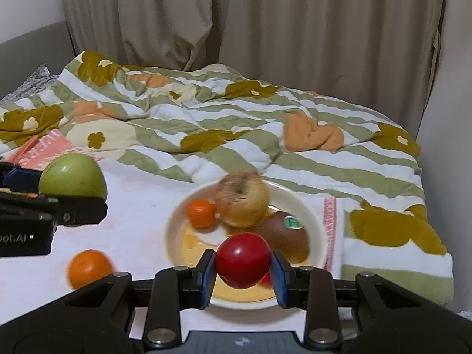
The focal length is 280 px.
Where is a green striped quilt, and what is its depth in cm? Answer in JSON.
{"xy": [141, 129], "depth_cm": 87.2}
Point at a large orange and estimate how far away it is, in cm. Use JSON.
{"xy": [90, 266], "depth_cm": 26.5}
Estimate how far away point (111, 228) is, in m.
0.37
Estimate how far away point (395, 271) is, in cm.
44.3
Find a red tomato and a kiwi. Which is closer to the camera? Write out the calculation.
Red tomato: at (242, 262), depth ≈ 13.3 cm
Kiwi: at (281, 231), depth ≈ 32.2 cm
Compare the depths: 13.3 < 32.2
Answer: red tomato
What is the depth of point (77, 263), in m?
0.27
